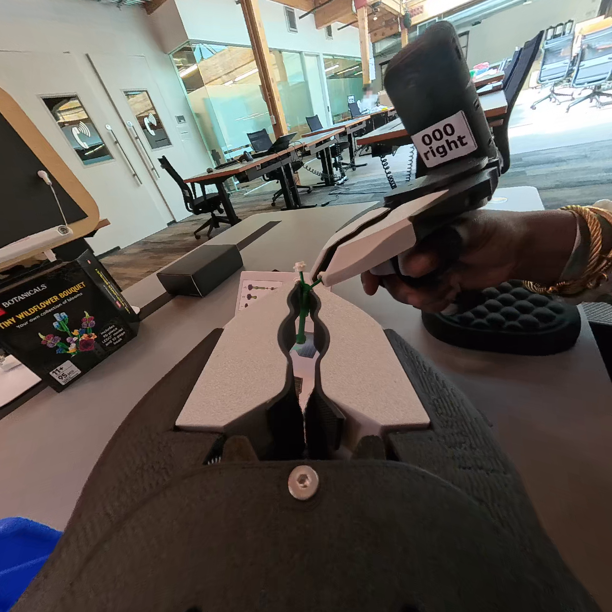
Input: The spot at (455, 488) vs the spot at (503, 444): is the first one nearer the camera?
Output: Yep.
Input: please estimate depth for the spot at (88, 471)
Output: The spot at (88, 471) appears at a camera distance of 228 mm.
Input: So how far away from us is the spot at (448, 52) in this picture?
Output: Seen from the camera, the spot at (448, 52) lies at a depth of 151 mm.
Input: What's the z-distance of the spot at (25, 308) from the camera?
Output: Relative to the camera, the spot at (25, 308) sits at a depth of 297 mm.
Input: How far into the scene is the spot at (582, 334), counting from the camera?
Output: From the lens, the spot at (582, 334) is about 220 mm away.
